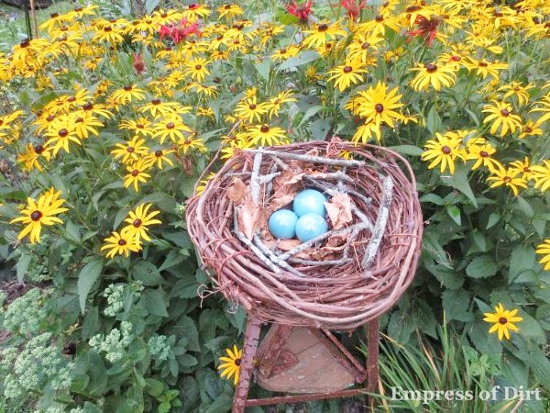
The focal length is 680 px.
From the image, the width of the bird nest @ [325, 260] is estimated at 33.0 centimetres.
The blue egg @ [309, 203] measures 5.1 centimetres across.
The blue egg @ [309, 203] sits 103.4 centimetres from the camera.
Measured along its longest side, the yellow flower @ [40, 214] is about 9.6 centimetres.
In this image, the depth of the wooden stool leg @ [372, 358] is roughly 106.5 centimetres.
